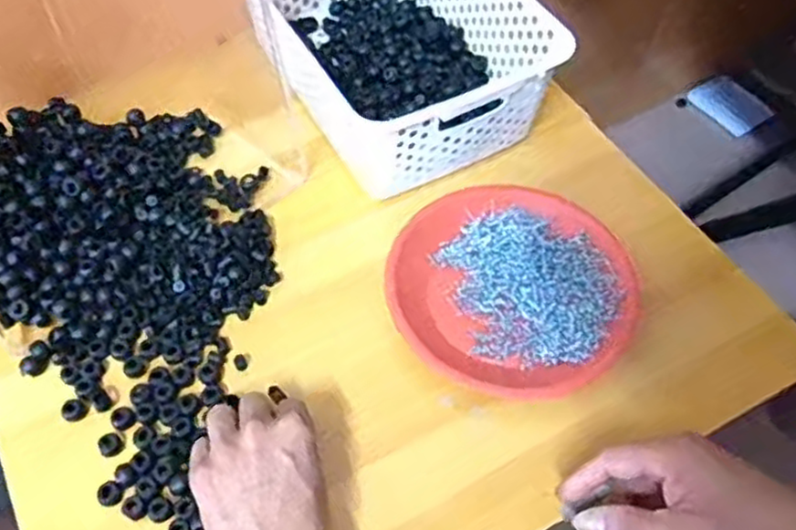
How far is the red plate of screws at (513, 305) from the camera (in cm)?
57.5
